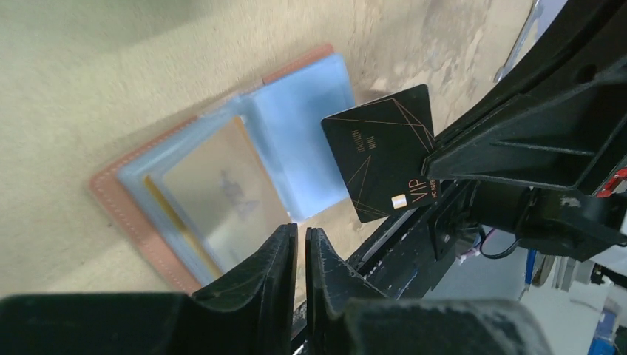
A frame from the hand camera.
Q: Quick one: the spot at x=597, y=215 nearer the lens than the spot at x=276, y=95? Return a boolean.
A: false
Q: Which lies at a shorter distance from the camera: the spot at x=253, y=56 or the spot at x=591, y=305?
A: spot at x=253, y=56
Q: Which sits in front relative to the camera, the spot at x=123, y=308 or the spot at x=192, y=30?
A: spot at x=123, y=308
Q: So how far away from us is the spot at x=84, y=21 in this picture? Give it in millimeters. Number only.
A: 125
